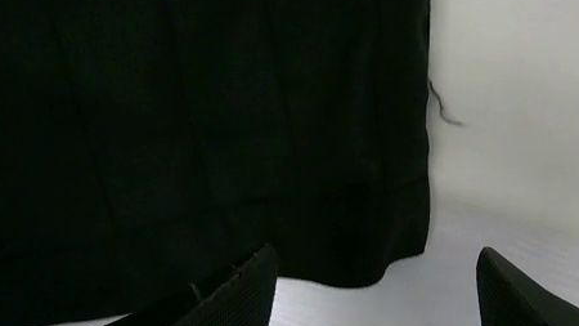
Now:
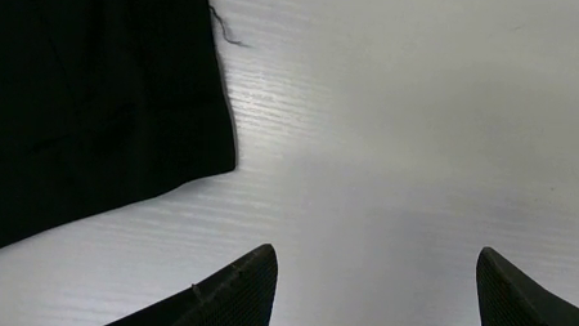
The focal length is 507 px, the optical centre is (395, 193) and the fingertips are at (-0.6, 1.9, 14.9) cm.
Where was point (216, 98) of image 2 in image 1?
[425, 178]
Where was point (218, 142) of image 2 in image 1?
[418, 222]
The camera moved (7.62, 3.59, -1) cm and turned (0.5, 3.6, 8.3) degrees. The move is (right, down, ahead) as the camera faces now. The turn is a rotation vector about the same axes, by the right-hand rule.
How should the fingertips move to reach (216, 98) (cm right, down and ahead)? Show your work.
In image 1: (425, 178)
Lens distortion: small
Without the rotation = (425, 178) rotated by (-0.5, -3.6, -8.3) degrees = (391, 181)
Disparity in x = 391 − 216 = 175 px
Pixels from centre = 391 − 395 = -4 px
Depth = (focal length × move right − pixels from centre × move ahead) / disparity = (507 × 7.62 − (-4) × (-1)) / 175 = (3863.34 − 4) / 175 = 3859.34 / 175 = 22.1 cm
Right of the camera = (x − centre x) × depth / focal length = (216 − 395) × 22.1 / 507 = -7.8 cm
Down from the camera = (y − centre y) × depth / focal length = (98 − 193) × 22.1 / 507 = -4.1 cm
From the fingertips = (right, down, depth) − fingertips = (-7.8, -4.1, 22.1) − (-0.6, 1.9, 14.9) = (-7.2, -6.0, 7.2) cm
Is that point where the fingertips would close? no
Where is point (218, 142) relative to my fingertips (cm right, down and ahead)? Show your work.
In image 1: (418, 222)
Lens distortion: small
Without the rotation = (418, 222) rotated by (-0.5, -3.6, -8.3) degrees = (391, 225)
Disparity in x = 391 − 218 = 173 px
Pixels from centre = 391 − 395 = -4 px
Depth = (focal length × move right − pixels from centre × move ahead) / disparity = (507 × 7.62 − (-4) × (-1)) / 173 = (3863.34 − 4) / 173 = 3859.34 / 173 = 22.3 cm
Right of the camera = (x − centre x) × depth / focal length = (218 − 395) × 22.3 / 507 = -7.8 cm
Down from the camera = (y − centre y) × depth / focal length = (142 − 193) × 22.3 / 507 = -2.2 cm
From the fingertips = (right, down, depth) − fingertips = (-7.8, -2.2, 22.3) − (-0.6, 1.9, 14.9) = (-7.2, -4.1, 7.4) cm
Is that point where the fingertips would close? no
